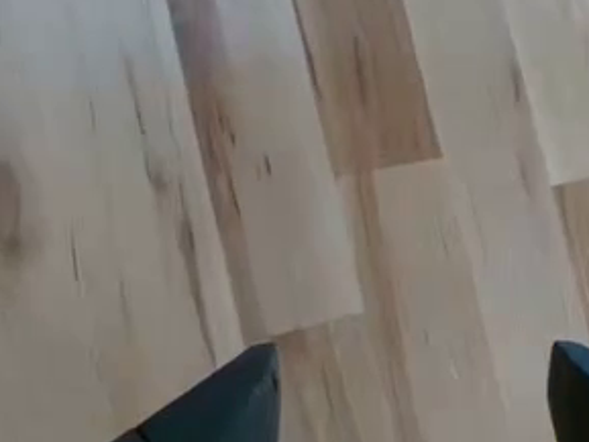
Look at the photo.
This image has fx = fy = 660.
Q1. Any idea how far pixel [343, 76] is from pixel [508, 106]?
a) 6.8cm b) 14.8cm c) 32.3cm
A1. a

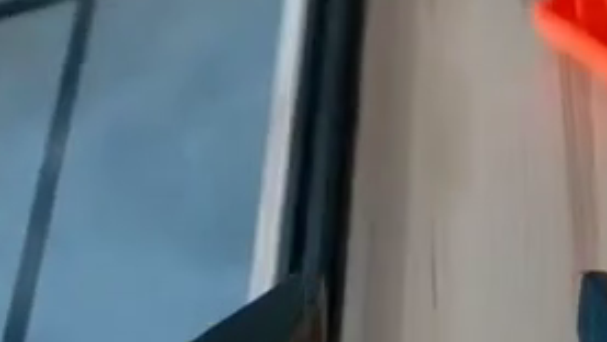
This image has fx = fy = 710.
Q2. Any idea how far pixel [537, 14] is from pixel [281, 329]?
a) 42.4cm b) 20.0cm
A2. b

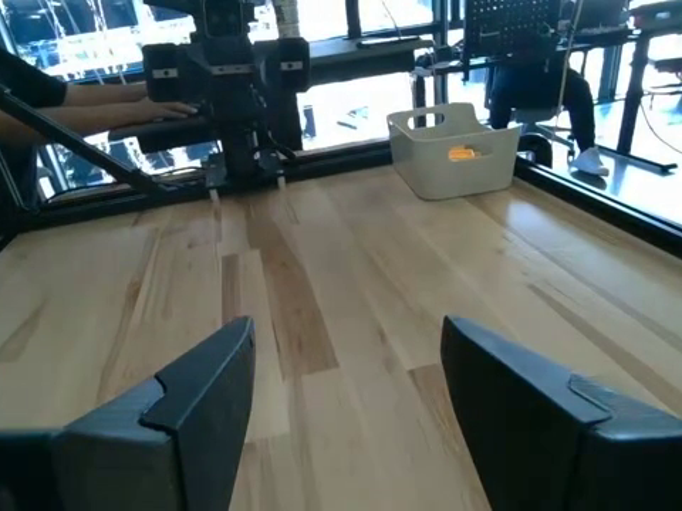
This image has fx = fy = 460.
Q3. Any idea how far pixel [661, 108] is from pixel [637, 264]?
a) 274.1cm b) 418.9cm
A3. b

